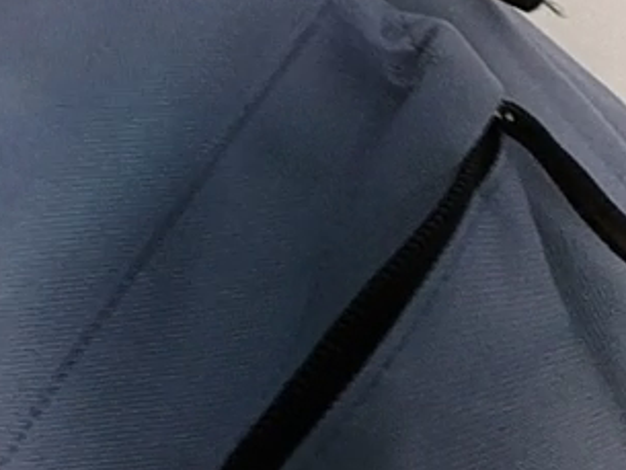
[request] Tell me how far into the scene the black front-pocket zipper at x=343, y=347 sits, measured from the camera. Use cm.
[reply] 10.9
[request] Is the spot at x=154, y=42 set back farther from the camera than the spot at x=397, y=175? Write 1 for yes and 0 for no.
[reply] 1
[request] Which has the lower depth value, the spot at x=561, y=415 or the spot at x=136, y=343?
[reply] spot at x=561, y=415
